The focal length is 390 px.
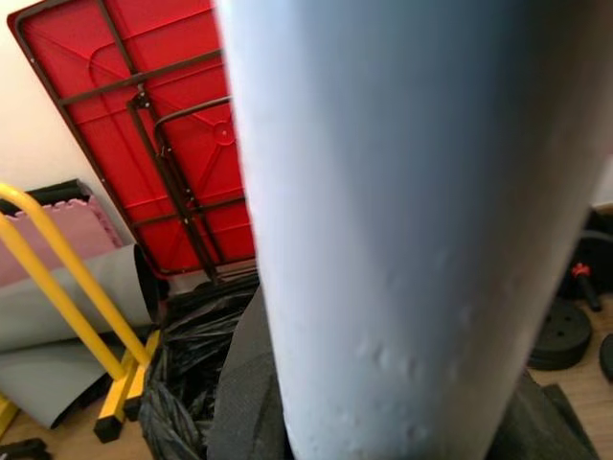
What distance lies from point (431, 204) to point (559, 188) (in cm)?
1.5

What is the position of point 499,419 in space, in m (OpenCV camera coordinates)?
(0.033, 0.033, 0.066)

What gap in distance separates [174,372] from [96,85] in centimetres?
78.9

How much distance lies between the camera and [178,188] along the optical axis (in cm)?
114.9

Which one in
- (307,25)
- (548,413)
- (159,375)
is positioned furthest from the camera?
(159,375)

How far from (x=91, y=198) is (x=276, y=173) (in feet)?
4.629

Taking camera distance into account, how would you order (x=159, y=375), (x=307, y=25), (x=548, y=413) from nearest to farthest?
1. (x=307, y=25)
2. (x=548, y=413)
3. (x=159, y=375)

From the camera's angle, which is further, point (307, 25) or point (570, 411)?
point (570, 411)

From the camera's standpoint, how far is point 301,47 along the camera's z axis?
4.0cm

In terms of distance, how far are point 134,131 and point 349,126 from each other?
48.10 inches

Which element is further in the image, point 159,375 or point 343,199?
point 159,375

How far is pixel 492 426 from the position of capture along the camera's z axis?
0.063 metres

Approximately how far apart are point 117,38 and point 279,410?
116.8 cm

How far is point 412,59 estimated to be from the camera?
0.129 feet

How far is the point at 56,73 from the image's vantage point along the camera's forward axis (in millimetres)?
1051

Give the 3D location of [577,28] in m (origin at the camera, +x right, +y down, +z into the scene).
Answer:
(0.027, -0.020, 0.039)

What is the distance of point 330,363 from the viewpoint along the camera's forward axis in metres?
0.052

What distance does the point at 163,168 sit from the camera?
3.607 feet

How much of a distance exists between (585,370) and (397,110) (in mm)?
1102

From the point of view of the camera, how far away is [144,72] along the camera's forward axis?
3.418 feet

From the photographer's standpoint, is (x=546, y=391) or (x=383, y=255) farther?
(x=546, y=391)

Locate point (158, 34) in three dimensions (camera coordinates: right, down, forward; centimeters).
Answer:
(-38.5, -49.0, 100.0)

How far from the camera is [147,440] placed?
79.5cm
